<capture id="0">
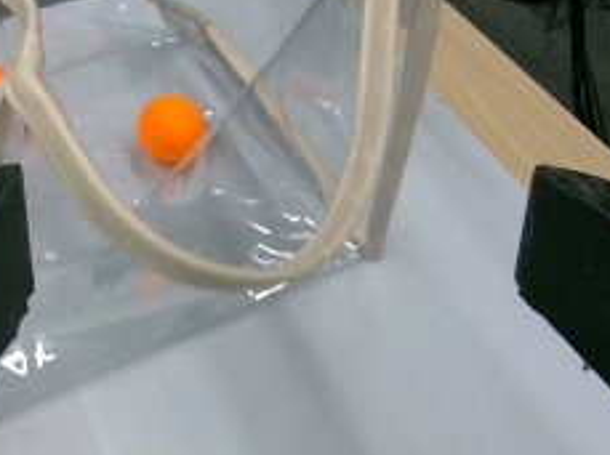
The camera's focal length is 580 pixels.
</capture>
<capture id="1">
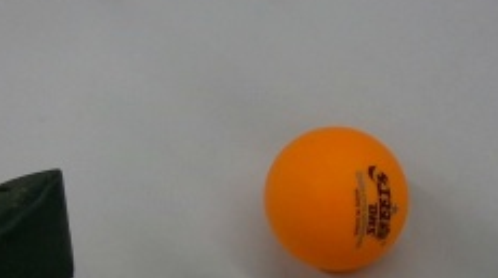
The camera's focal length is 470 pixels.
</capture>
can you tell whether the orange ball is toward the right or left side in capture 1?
Right.
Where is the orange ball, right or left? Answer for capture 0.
Left.
